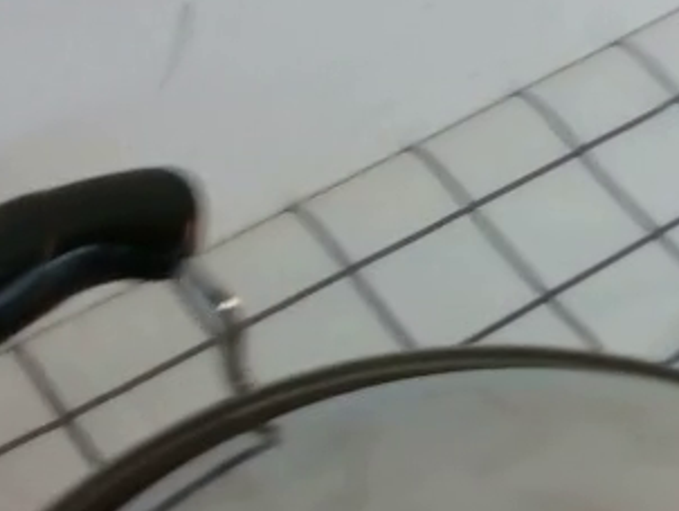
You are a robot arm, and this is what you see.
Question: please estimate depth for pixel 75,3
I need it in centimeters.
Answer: 35 cm

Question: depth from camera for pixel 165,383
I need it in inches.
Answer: 17 in

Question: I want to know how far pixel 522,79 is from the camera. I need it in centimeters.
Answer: 50 cm

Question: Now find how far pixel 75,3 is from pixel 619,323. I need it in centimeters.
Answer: 22 cm

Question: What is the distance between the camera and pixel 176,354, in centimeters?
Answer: 45 cm

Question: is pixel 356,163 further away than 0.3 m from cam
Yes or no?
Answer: yes

